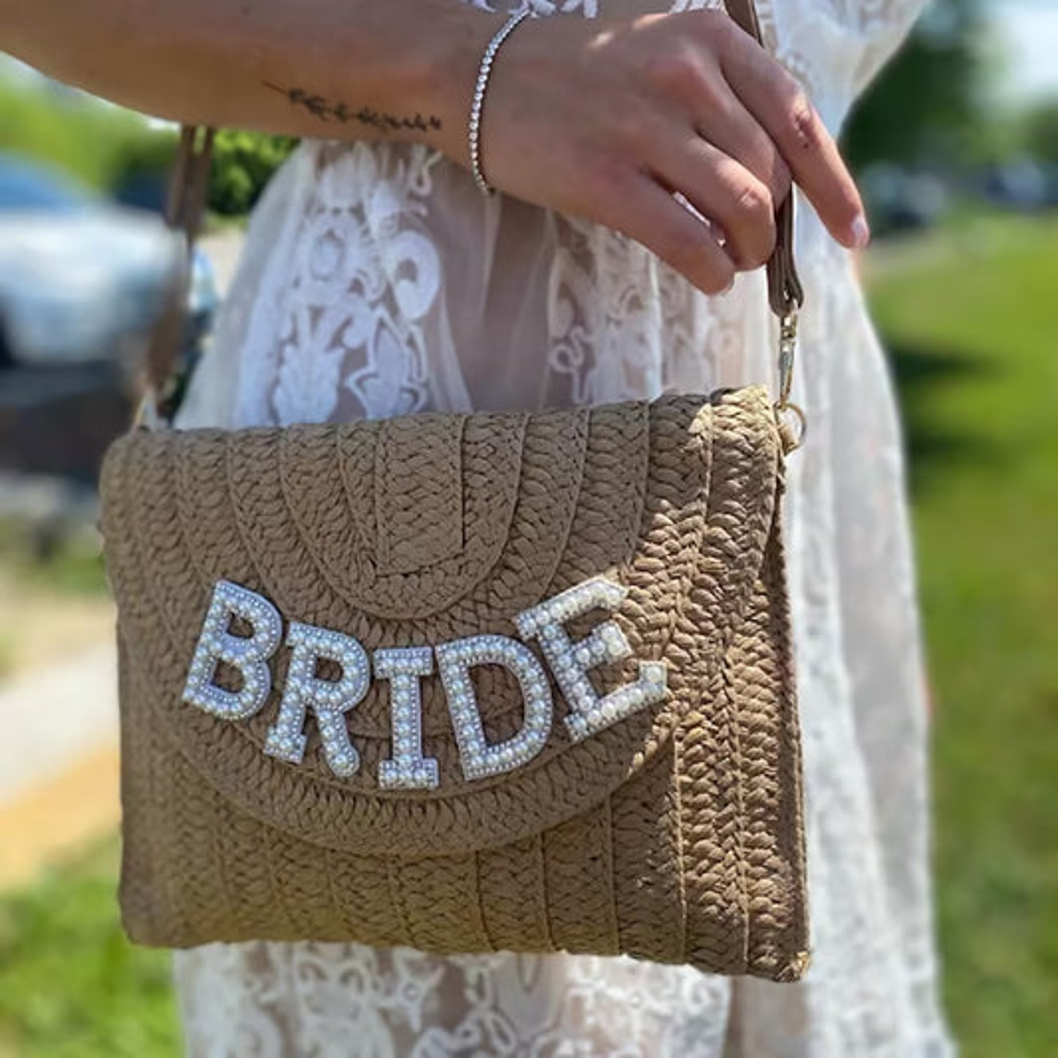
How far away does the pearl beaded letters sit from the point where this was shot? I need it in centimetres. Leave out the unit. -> 71.3
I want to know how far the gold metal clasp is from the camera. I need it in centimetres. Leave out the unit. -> 72.6
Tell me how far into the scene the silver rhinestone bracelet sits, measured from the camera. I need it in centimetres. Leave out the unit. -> 71.4
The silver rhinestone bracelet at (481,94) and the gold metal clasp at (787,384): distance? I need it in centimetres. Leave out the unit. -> 13.6
